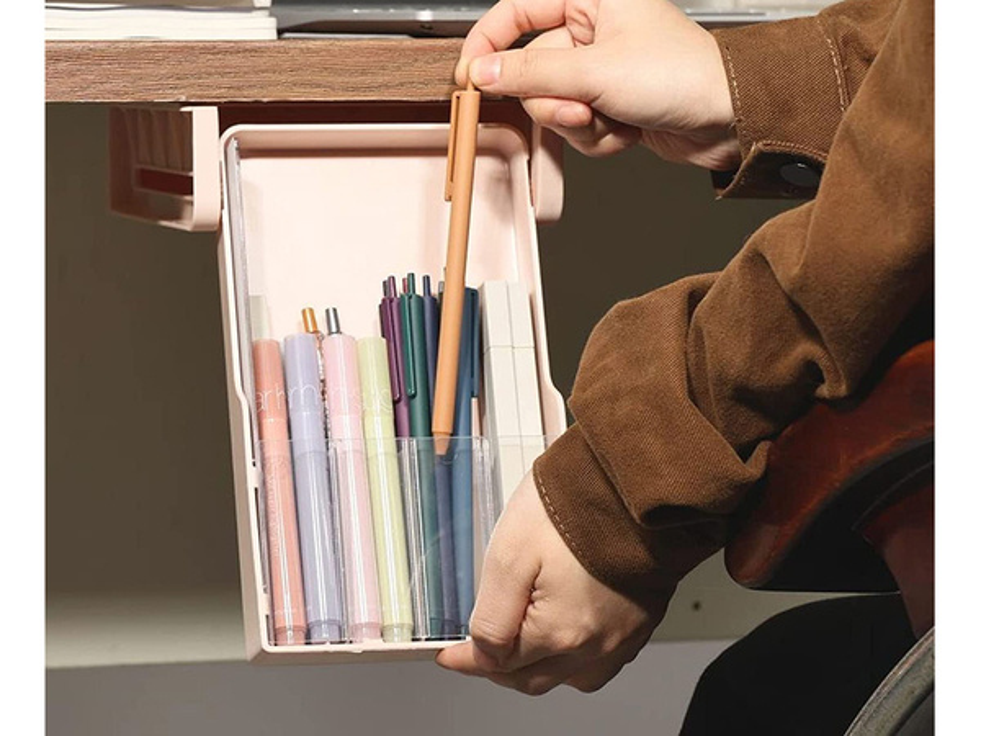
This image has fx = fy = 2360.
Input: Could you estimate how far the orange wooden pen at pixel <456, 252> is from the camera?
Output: 92.9 cm
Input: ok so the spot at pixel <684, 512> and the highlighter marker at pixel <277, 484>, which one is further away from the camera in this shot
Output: the highlighter marker at pixel <277, 484>
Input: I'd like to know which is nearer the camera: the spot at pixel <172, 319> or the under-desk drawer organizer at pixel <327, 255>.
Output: the under-desk drawer organizer at pixel <327, 255>
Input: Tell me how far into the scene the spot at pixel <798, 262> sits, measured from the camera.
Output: 67.9 cm
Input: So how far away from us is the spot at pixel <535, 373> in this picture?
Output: 95.9 cm
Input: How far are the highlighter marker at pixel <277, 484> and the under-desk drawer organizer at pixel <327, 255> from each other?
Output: 12.3 cm
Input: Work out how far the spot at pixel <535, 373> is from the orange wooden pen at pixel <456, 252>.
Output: 6.4 cm
